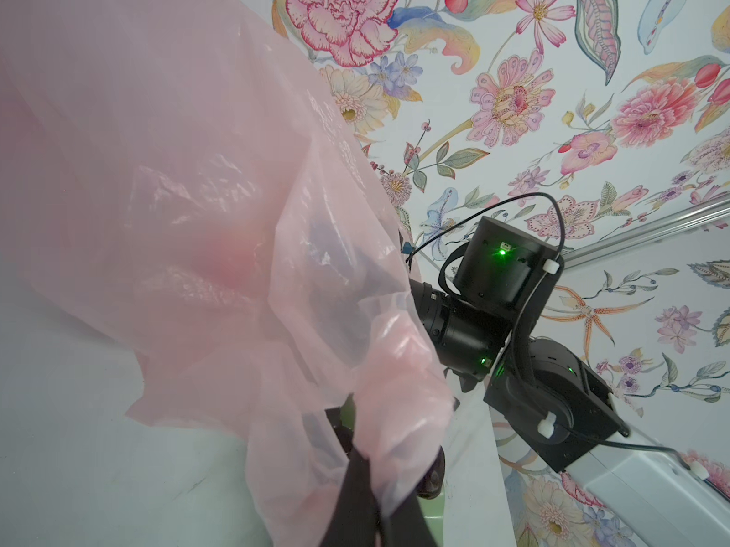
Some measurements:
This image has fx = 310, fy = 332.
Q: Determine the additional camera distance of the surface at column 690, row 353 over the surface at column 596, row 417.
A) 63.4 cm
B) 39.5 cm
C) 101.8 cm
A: B)
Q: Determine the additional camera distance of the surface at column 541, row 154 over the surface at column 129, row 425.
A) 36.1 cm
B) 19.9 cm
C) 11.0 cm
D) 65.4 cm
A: A)
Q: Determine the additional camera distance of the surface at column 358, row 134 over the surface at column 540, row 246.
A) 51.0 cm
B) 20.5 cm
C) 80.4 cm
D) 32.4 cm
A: D)
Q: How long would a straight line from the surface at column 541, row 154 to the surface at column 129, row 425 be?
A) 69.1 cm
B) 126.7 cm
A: A)
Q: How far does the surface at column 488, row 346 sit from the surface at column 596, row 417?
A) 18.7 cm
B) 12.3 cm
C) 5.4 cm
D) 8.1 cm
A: D)
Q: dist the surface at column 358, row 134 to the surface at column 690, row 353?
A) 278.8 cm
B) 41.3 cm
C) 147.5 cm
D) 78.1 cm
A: D)
